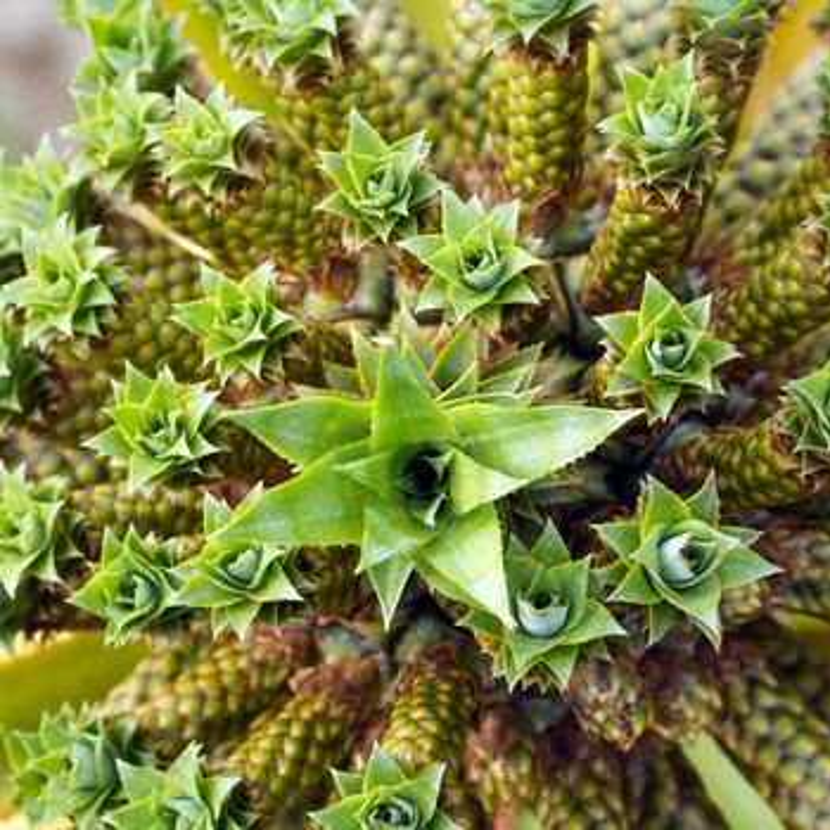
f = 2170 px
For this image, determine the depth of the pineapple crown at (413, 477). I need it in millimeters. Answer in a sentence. From where the picture was taken, the pineapple crown at (413, 477) is about 628 millimeters away.
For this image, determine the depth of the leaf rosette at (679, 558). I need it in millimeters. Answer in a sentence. From where the picture was taken, the leaf rosette at (679, 558) is about 659 millimeters away.
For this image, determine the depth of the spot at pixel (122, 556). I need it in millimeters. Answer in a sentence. From where the picture was taken, the spot at pixel (122, 556) is about 695 millimeters away.
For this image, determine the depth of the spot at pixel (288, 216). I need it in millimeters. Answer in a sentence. From where the picture was taken, the spot at pixel (288, 216) is about 739 millimeters away.
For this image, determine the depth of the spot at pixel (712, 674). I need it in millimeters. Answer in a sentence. From where the picture was taken, the spot at pixel (712, 674) is about 756 millimeters away.
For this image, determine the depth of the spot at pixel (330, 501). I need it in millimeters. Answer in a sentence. From where the picture was taken, the spot at pixel (330, 501) is about 614 millimeters away.
